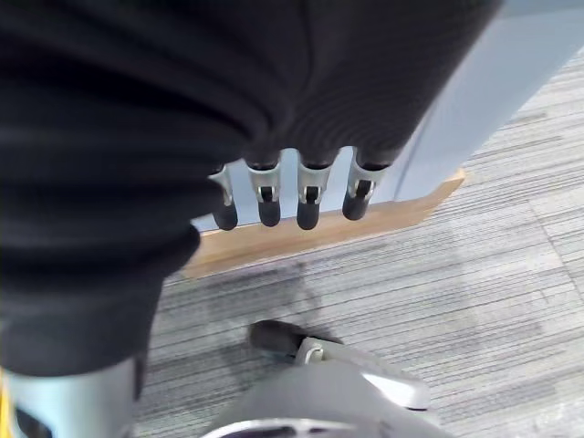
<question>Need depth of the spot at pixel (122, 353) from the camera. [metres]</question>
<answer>0.092 metres</answer>
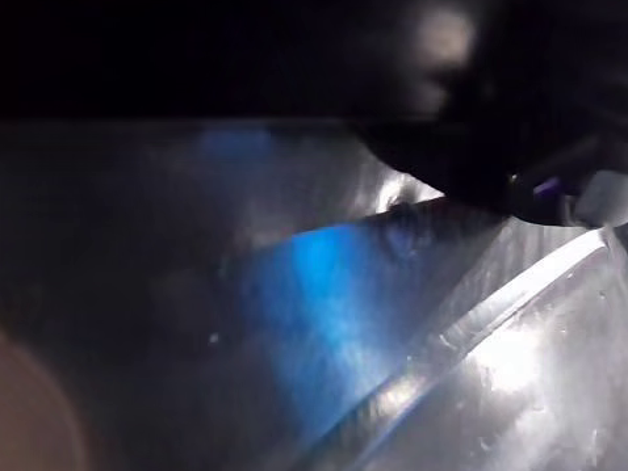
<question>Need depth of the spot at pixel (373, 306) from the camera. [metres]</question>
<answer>0.082 metres</answer>
